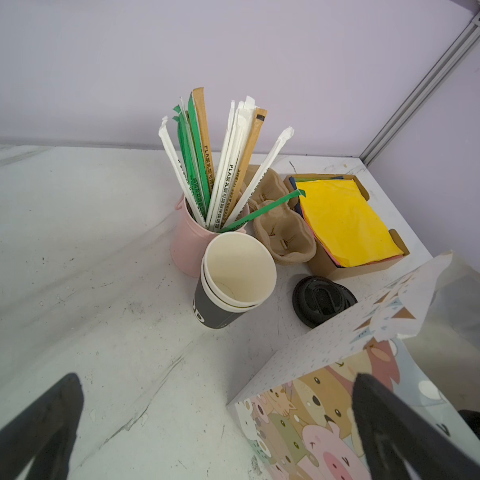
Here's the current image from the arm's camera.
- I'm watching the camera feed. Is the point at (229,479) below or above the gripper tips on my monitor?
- below
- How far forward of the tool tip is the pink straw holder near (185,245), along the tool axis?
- approximately 27.6 centimetres
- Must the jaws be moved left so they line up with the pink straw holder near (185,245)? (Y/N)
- Y
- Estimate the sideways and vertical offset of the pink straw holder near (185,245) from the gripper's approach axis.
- 5.3 centimetres left / 9.6 centimetres down
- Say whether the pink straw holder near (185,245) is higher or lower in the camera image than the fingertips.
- higher
